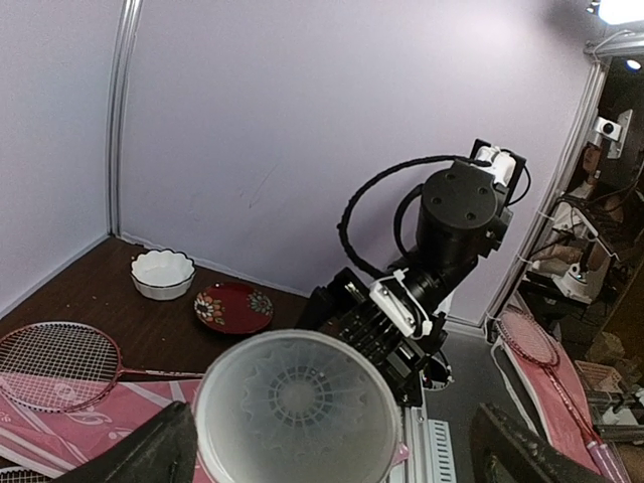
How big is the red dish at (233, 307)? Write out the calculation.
Physical span ≈ 15.6 cm
Edges: (194, 308), (273, 308)
Span in the image = 273 - 194 = 79 px
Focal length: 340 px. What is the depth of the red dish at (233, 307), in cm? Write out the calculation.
Depth = focal length * physical span / span in the image = 340 * 15.6 / 79 = 67.1 cm
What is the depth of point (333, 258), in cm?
76.9
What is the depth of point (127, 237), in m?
0.811
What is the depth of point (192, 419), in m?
0.092
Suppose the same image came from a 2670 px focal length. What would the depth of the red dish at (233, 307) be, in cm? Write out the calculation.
Depth = focal length * physical span / span in the image = 2670 * 15.6 / 79 = 527.2 cm
